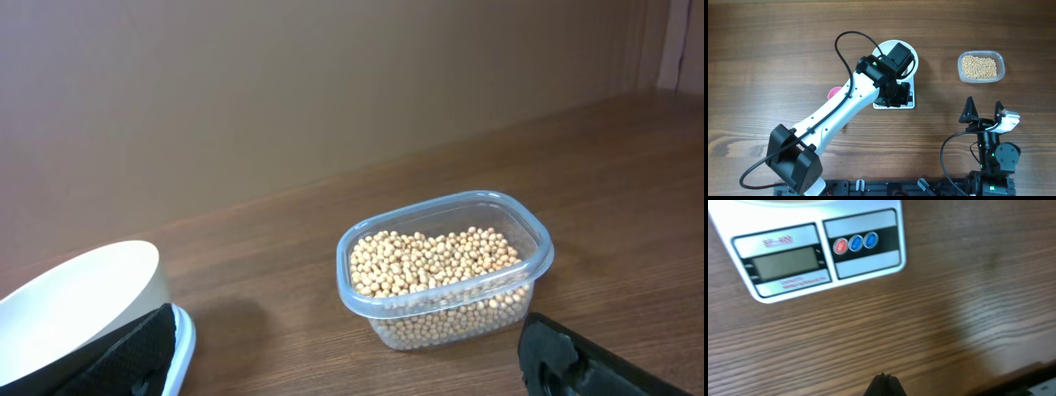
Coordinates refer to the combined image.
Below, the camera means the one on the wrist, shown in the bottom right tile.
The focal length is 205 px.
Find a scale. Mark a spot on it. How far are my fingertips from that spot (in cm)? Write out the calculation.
Where the fingertips would meet: pixel (886, 385), depth ≈ 9.5 cm
Scale: pixel (822, 257), depth ≈ 18.7 cm
Ahead = object depth - fingertip depth = 18.7 - 9.5 = 9.2 cm
Right of the fingertips ≈ -5.9 cm
Down from the fingertips ≈ -8.6 cm
Distance = √(ahead² + right² + down²) = √(9.2² + (-5.9)² + (-8.6)²) = 13.9 cm
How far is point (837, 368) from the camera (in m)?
0.256
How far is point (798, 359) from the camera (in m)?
0.237
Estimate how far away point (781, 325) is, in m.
0.218
